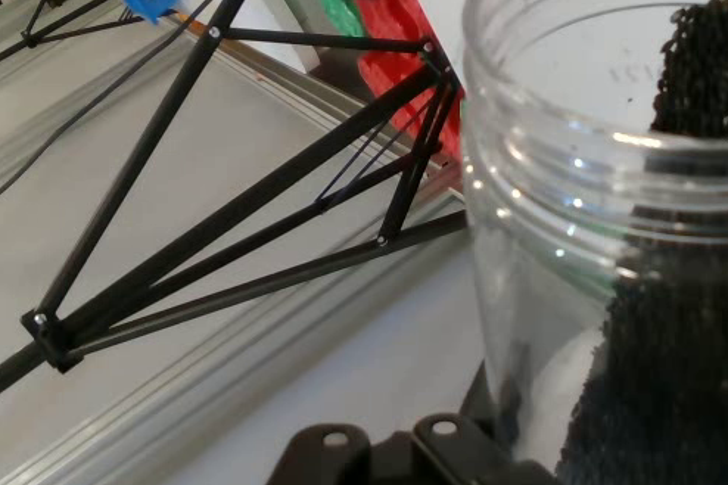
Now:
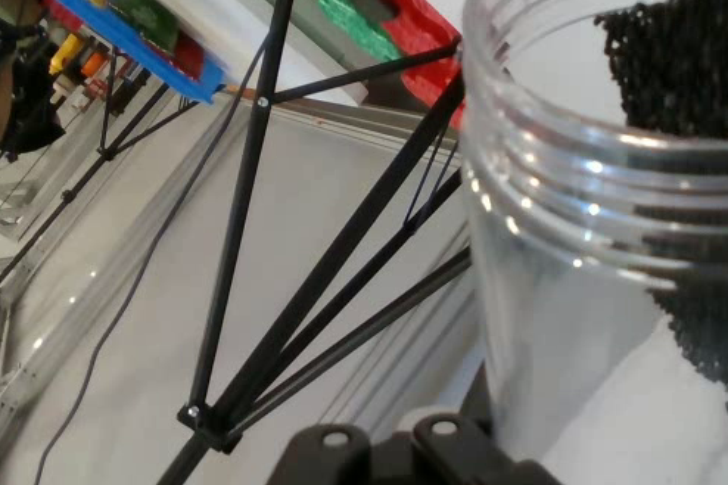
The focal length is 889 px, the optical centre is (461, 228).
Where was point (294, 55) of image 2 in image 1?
[257, 0]
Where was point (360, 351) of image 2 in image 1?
[230, 312]
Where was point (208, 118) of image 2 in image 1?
[144, 40]
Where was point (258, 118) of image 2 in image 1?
[204, 48]
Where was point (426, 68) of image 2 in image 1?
[385, 58]
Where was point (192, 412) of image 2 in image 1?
[38, 318]
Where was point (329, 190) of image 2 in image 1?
[247, 147]
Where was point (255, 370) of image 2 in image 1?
[118, 297]
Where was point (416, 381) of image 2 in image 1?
[277, 358]
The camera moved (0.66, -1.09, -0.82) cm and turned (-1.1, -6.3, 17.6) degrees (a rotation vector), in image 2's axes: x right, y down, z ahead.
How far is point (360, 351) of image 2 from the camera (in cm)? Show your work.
Same point in image 1: (230, 312)
Lens distortion: small
With the camera's turn undone = (230, 312) rotated by (1.1, 6.3, -17.6) degrees = (363, 343)
Shift in y = 343 - 351 = -8 px, too small to triangulate
Estimated depth ~ 107.7 cm
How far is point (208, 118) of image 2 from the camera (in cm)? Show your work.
Same point in image 1: (144, 40)
Lens distortion: small
With the camera's turn undone = (144, 40) rotated by (1.1, 6.3, -17.6) degrees = (206, 116)
Shift in x = 206 - 208 = -2 px, too small to triangulate
Estimated depth ~ 288.1 cm
